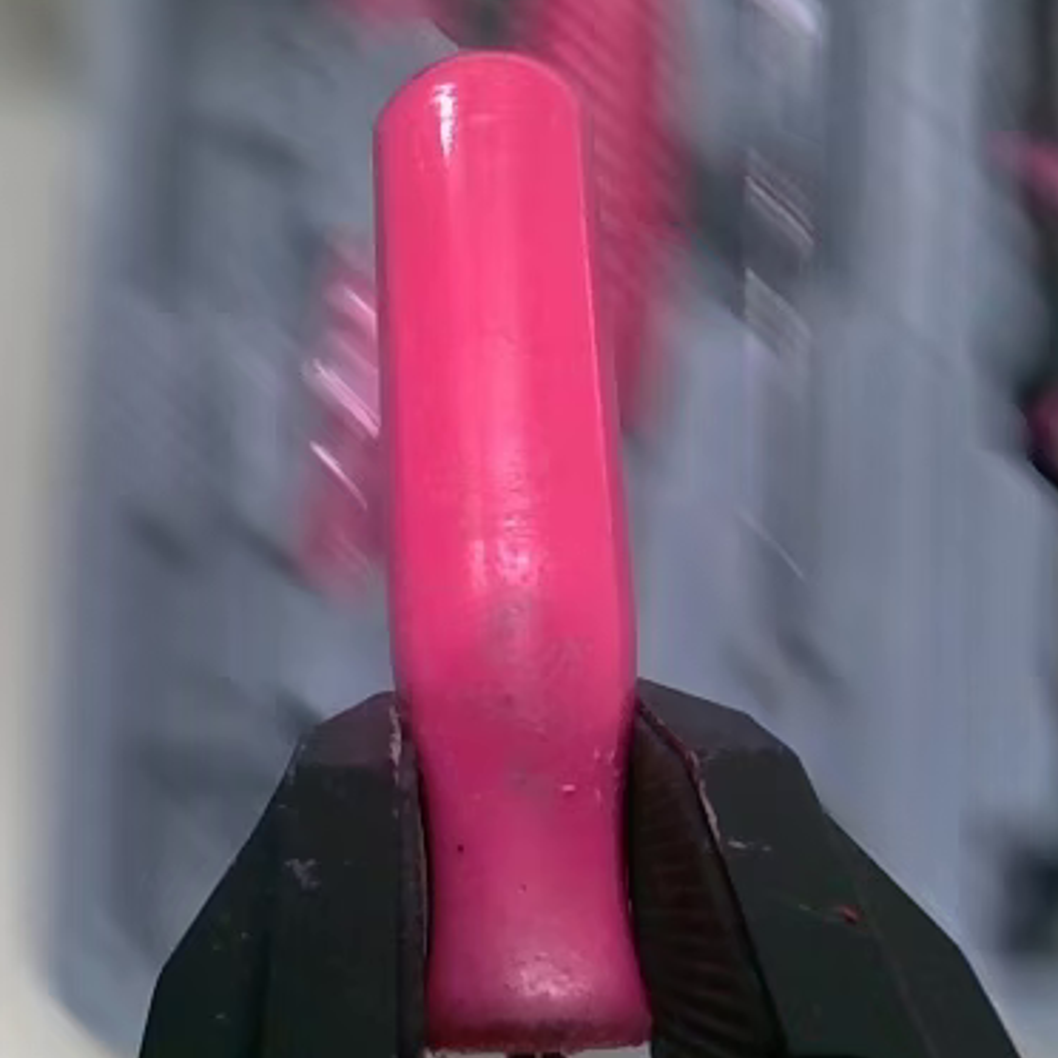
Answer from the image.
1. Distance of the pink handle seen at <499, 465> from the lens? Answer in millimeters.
90 millimeters
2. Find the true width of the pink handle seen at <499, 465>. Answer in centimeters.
1.9 centimeters
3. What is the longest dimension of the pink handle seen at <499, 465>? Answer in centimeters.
8.2 centimeters
